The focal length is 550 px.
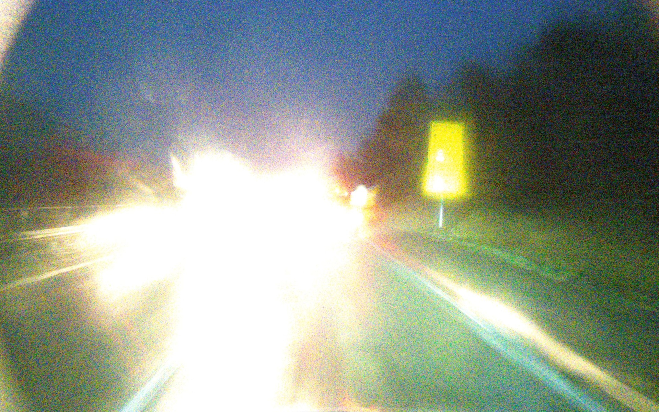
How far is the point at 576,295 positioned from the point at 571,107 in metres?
14.6

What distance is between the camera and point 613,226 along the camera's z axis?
1586cm

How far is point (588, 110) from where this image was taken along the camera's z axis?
2118cm

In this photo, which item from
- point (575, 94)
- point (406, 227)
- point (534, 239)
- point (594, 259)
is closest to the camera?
point (594, 259)

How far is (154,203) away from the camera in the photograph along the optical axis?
77.9 metres

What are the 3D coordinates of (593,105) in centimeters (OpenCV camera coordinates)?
(975, -347, 2086)

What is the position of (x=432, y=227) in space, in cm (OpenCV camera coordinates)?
(504, 124, 2867)

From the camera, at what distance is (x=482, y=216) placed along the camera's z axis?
2466 cm

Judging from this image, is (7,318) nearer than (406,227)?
Yes

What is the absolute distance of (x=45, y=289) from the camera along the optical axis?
932 cm

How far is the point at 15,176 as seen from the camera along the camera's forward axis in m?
34.5

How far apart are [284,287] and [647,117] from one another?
12.7 meters

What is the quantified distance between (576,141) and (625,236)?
717 cm

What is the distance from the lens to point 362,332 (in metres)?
6.64

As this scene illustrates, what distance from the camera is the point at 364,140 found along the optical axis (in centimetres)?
6361

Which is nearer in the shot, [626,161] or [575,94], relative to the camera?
[626,161]

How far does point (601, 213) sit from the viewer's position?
16.8m

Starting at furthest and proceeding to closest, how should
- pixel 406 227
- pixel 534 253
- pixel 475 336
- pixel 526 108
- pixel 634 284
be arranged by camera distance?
1. pixel 406 227
2. pixel 526 108
3. pixel 534 253
4. pixel 634 284
5. pixel 475 336

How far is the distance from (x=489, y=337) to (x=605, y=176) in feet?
47.8

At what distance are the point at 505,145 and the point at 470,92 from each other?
3.11 m

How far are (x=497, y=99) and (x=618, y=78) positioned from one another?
29.8 ft

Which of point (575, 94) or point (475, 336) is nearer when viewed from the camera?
point (475, 336)

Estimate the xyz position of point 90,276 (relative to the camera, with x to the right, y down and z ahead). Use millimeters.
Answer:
(-4923, 1416, 11147)
